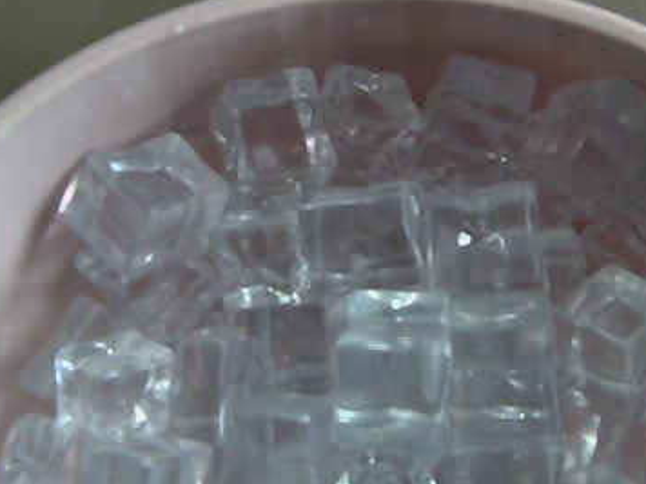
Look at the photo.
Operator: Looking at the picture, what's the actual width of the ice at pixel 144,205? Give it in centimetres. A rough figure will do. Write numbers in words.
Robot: three centimetres
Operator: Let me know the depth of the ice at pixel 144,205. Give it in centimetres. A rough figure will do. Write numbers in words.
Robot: seventeen centimetres
